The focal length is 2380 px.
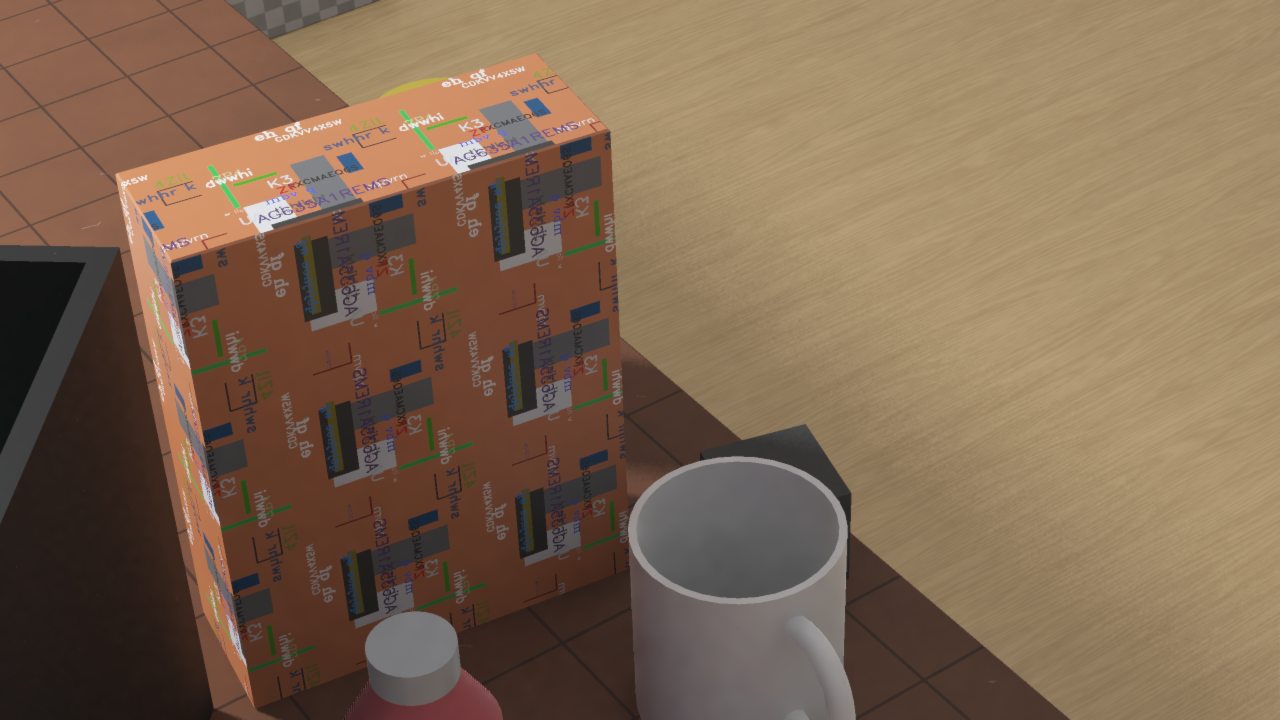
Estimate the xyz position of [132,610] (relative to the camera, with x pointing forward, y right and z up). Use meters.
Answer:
(0.814, -0.174, -0.086)

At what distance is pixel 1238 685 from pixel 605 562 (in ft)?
3.700

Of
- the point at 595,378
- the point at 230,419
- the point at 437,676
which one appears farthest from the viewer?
the point at 595,378

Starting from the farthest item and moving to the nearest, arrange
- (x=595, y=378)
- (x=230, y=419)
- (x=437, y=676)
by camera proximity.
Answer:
(x=595, y=378) > (x=230, y=419) > (x=437, y=676)

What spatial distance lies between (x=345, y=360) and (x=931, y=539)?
1323 millimetres

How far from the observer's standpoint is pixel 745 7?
286.3cm

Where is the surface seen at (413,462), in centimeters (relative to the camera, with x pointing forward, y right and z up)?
(89.1, -8.5, -3.8)

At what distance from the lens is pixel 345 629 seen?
0.922 meters

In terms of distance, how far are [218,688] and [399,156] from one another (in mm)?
237

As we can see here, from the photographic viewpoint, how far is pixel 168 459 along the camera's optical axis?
104.4 centimetres

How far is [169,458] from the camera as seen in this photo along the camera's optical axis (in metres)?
1.045

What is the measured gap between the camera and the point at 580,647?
3.100ft

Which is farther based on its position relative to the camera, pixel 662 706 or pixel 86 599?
pixel 662 706

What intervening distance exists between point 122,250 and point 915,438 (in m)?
1.175

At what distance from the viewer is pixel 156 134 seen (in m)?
1.255

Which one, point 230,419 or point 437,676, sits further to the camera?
point 230,419

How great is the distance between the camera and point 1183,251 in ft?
8.008

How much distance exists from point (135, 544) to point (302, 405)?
7.9cm

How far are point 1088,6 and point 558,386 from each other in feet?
6.765

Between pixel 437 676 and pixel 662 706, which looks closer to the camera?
pixel 437 676

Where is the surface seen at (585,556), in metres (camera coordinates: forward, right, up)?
(0.962, -0.022, -0.080)

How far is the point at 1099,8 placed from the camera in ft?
9.298

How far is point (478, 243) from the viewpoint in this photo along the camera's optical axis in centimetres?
84.8
